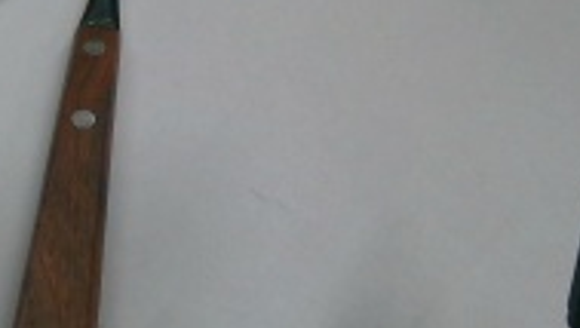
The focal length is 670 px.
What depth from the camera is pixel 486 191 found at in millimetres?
185

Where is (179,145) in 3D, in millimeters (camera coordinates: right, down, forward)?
(-29, -5, 172)

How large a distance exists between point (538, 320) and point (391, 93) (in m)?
0.075

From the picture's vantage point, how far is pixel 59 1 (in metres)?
0.199

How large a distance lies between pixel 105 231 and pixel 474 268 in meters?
0.088

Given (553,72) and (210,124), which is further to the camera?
(553,72)

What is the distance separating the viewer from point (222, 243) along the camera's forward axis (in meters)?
0.155

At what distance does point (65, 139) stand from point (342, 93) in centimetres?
8.3

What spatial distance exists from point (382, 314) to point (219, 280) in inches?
1.45

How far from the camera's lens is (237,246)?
15.5 cm

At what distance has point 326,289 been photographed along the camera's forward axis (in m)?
0.154

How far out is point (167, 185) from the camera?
16.3cm

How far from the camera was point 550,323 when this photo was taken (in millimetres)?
161

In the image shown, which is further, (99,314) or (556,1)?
(556,1)

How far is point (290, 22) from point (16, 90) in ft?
0.291

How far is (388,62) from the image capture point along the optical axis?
212mm

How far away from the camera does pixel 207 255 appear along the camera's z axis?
0.152 m

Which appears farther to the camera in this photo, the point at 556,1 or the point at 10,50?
the point at 556,1

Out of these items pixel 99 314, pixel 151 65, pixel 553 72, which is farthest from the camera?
pixel 553 72

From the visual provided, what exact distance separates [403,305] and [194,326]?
1.89 inches

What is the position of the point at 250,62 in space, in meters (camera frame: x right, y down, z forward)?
(-0.012, -0.030, 0.199)

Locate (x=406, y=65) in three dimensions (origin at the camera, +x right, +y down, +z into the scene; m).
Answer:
(0.035, -0.030, 0.213)

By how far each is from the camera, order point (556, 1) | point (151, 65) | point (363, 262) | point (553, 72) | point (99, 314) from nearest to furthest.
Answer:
point (99, 314) → point (363, 262) → point (151, 65) → point (553, 72) → point (556, 1)
